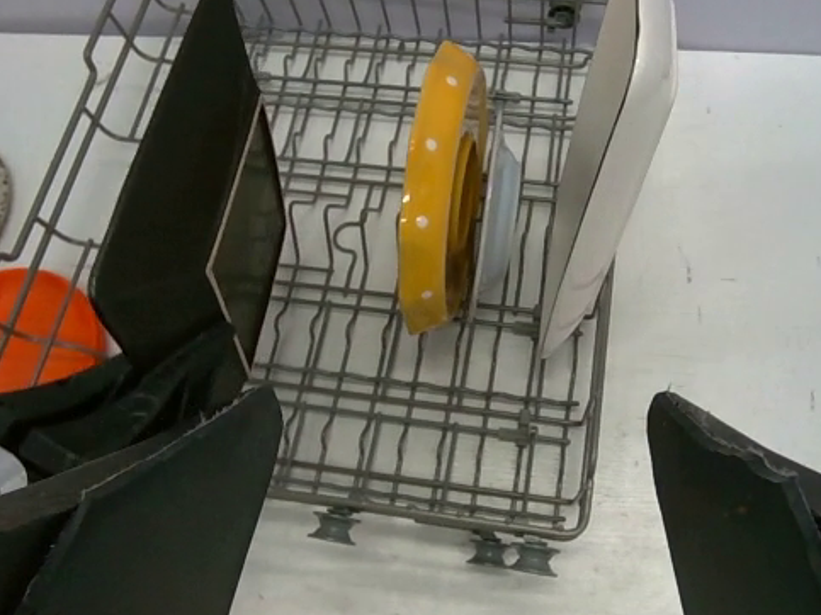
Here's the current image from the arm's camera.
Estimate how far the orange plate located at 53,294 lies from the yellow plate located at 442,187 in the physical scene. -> 37.3 cm
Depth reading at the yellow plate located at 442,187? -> 37.0 cm
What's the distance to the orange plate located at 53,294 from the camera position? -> 53.7 cm
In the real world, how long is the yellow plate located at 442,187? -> 17.8 cm
